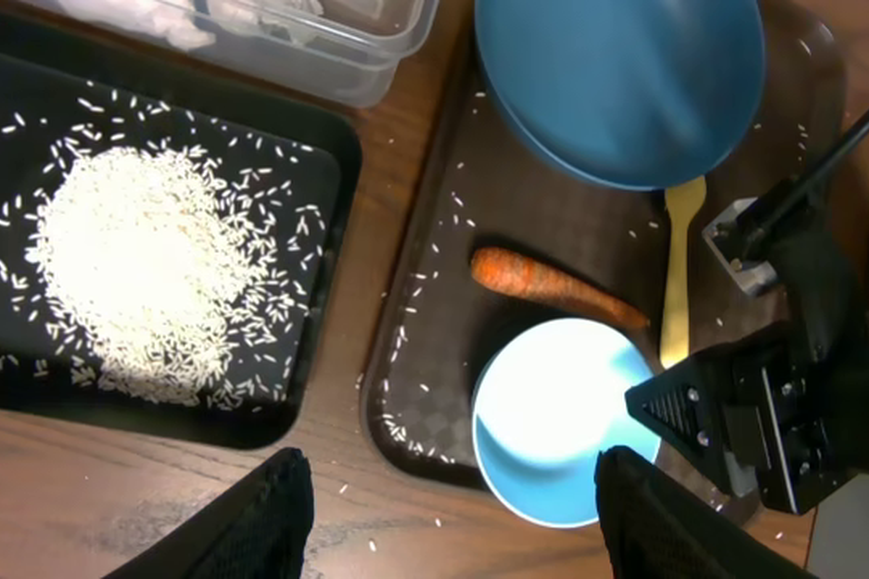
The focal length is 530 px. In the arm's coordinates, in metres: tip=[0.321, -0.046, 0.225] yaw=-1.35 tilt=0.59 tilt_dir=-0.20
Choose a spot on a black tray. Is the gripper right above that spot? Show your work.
Black tray: at (29, 66)
Spot straight below the gripper: (348, 372)
Gap right in the picture ≈ -0.179 m
Gap up in the picture ≈ 0.170 m
Picture right, in the arm's axes = (cos(yaw), sin(yaw)) = (cos(-1.35), sin(-1.35)) = (0.219, -0.976)
Picture up, in the arm's axes = (-sin(yaw), cos(yaw)) = (0.976, 0.219)
Move = gap right × picture right + gap up × picture up = -0.179 × (0.219, -0.976) + 0.170 × (0.976, 0.219) = (0.127, 0.212) m
Target = tip + move = (0.321, -0.046) + (0.127, 0.212) = (0.448, 0.166) m
Distance to move = √(0.127² + 0.212²) = 0.247 m
Lined up (within 0.02 m)? 0.247 ≥ 0.02, so no
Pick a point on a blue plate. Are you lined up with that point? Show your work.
Blue plate: at (551, 415)
Spot straight below the gripper: (348, 372)
Gap right in the picture ≈ 0.130 m
Gap up in the picture ≈ -0.029 m
Picture right, in the arm's axes = (cos(yaw), sin(yaw)) = (cos(-1.35), sin(-1.35)) = (0.219, -0.976)
Picture up, in the arm's axes = (-sin(yaw), cos(yaw)) = (0.976, 0.219)
Move = gap right × picture right + gap up × picture up = 0.130 × (0.219, -0.976) + (-0.029) × (0.976, 0.219) = (0.000, -0.133) m
Target = tip + move = (0.321, -0.046) + (0.000, -0.133) = (0.321, -0.179) m
Distance to move = √(0.000² + (-0.133)²) = 0.133 m
Lined up (within 0.02 m)? 0.133 ≥ 0.02, so no
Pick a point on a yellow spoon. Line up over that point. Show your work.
Yellow spoon: at (679, 211)
Spot straight below the gripper: (348, 372)
Gap right in the picture ≈ 0.229 m
Gap up in the picture ≈ 0.112 m
Picture right, in the arm's axes = (cos(yaw), sin(yaw)) = (cos(-1.35), sin(-1.35)) = (0.219, -0.976)
Picture up, in the arm's axes = (-sin(yaw), cos(yaw)) = (0.976, 0.219)
Move = gap right × picture right + gap up × picture up = 0.229 × (0.219, -0.976) + 0.112 × (0.976, 0.219) = (0.159, -0.199) m
Target = tip + move = (0.321, -0.046) + (0.159, -0.199) = (0.480, -0.245) m
Distance to move = √(0.159² + (-0.199)²) = 0.255 m
Already lined up (within 0.02 m)? 0.255 ≥ 0.02, so no
